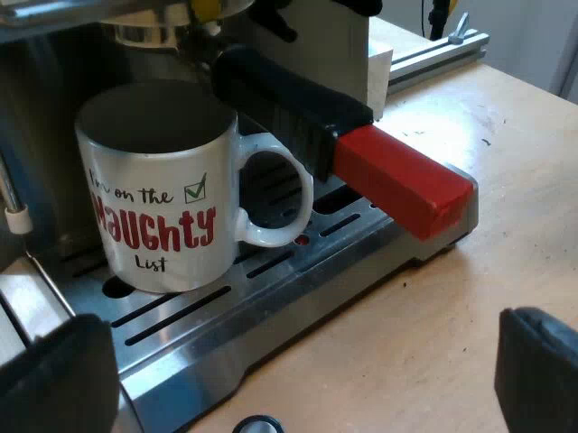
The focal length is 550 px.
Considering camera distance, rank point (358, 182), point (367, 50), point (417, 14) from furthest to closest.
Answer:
point (417, 14)
point (367, 50)
point (358, 182)

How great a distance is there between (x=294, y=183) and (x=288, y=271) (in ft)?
0.301

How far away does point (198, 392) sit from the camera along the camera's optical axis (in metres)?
0.298

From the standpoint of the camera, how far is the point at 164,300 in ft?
1.042

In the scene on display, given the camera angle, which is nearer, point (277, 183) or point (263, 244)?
point (263, 244)

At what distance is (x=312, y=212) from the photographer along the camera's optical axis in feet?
1.245

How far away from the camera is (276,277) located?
0.331m

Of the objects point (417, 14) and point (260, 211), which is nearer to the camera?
point (260, 211)

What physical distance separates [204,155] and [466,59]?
1.794ft

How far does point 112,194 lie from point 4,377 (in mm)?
193

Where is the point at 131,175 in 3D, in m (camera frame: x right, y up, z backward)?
(-0.078, 0.026, -0.261)

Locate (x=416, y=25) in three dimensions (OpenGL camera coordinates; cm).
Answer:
(27.8, 47.4, -127.6)

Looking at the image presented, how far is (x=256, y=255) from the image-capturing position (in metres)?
0.344

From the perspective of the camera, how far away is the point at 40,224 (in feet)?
1.068

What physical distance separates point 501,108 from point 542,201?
0.568ft

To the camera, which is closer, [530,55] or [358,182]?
[358,182]

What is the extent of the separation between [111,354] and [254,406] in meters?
0.223

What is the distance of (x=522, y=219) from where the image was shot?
0.476 metres

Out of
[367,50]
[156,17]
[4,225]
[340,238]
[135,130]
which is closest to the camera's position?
[156,17]

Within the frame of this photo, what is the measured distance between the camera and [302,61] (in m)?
0.398

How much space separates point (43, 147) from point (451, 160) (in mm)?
378

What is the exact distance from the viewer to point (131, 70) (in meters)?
0.310

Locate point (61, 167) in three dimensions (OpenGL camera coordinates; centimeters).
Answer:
(-13.4, 3.6, -31.5)
